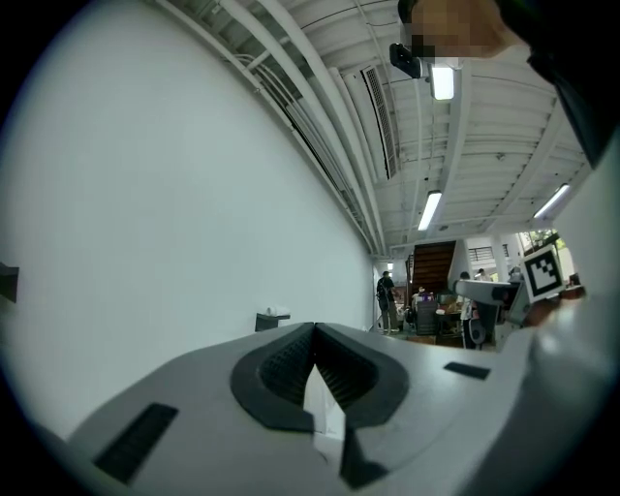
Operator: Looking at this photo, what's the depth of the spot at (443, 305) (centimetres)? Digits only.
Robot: 318.1
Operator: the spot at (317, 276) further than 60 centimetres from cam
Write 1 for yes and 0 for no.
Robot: 1
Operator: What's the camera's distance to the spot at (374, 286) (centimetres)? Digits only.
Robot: 469.2
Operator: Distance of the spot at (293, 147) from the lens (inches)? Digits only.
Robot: 47.2
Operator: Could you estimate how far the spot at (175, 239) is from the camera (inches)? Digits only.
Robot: 16.4
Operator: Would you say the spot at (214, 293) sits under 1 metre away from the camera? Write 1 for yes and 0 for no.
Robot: 1
